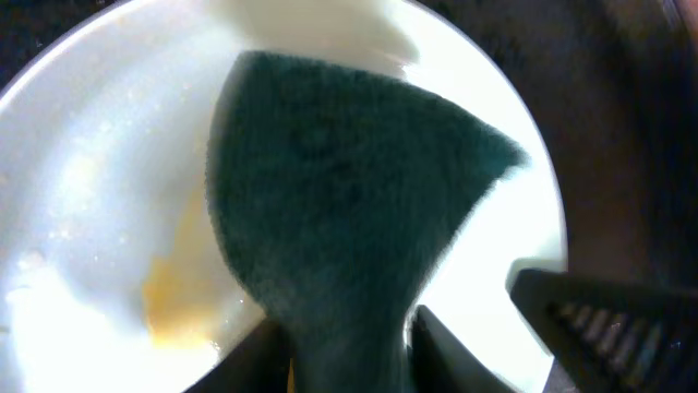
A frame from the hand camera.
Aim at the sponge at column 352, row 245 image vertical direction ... up
